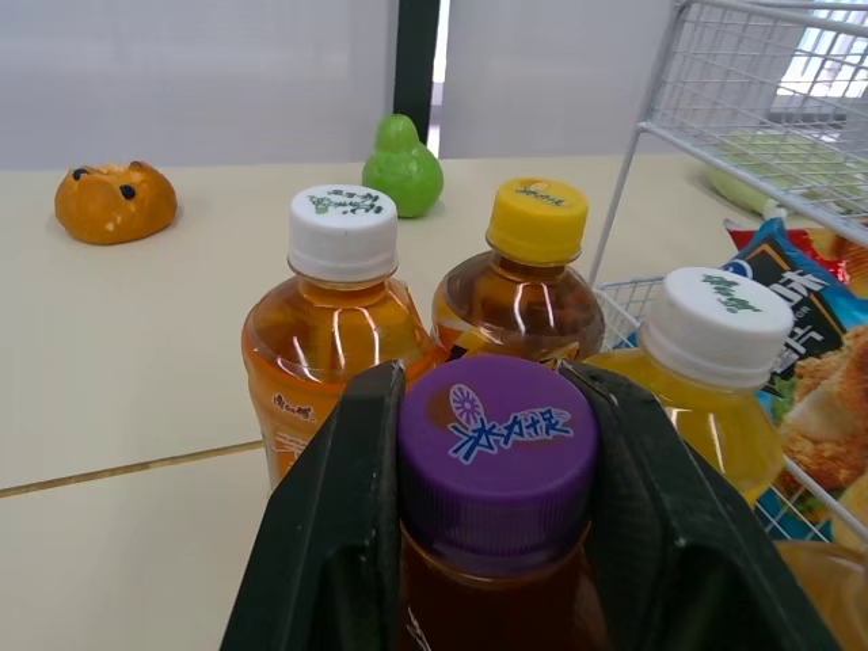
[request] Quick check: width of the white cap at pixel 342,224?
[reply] 2.8 cm
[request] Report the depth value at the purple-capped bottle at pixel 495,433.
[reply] 7.7 cm
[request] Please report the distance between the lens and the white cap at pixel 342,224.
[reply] 13.4 cm
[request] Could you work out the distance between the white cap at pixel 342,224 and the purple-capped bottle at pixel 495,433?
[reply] 7.7 cm
